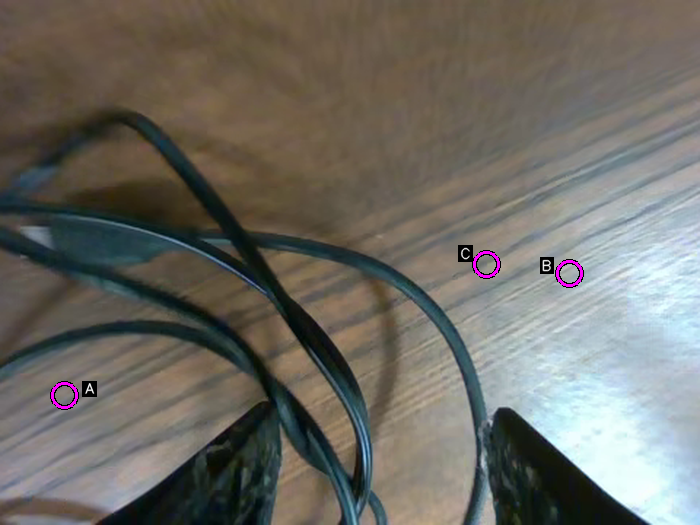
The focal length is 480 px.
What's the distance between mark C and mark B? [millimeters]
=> 31
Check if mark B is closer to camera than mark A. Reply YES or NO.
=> NO
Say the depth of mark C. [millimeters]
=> 147
